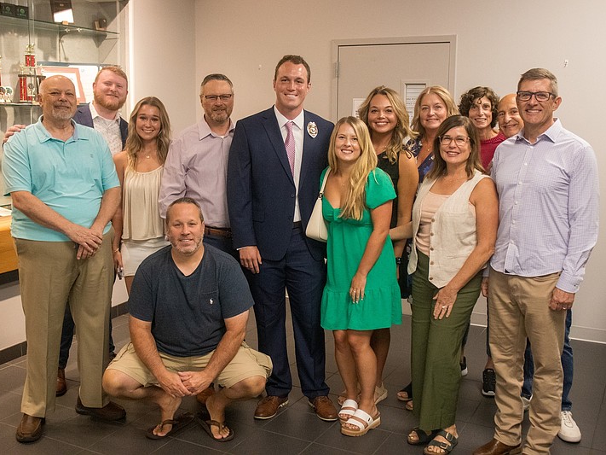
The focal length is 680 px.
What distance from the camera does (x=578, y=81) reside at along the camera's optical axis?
14.9ft

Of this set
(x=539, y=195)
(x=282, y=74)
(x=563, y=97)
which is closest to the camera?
(x=539, y=195)

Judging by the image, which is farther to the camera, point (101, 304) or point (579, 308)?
point (579, 308)

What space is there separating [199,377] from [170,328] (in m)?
0.26

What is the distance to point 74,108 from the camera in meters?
3.08

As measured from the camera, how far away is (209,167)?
3.41 meters

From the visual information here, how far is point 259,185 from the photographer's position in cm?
327

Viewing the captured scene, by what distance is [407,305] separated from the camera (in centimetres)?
537

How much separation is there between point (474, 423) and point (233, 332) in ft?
4.21

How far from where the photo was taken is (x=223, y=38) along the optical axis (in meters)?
5.71

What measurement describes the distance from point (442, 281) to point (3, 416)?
2239mm

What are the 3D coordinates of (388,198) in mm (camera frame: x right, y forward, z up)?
(382, 3062, 130)

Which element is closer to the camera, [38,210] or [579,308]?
[38,210]

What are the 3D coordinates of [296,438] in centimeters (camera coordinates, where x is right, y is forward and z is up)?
(-3, 317, -98)

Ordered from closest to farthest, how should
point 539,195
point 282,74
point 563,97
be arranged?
point 539,195 < point 282,74 < point 563,97

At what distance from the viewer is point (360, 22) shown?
517cm

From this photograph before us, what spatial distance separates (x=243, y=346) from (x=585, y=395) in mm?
1896

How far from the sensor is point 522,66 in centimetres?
468

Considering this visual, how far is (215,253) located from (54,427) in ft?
3.80

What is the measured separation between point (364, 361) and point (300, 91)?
1312 millimetres

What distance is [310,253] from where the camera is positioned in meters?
3.31

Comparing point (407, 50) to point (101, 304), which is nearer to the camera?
point (101, 304)

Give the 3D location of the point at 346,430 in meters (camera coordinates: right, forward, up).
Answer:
(0.20, 3.18, -0.95)
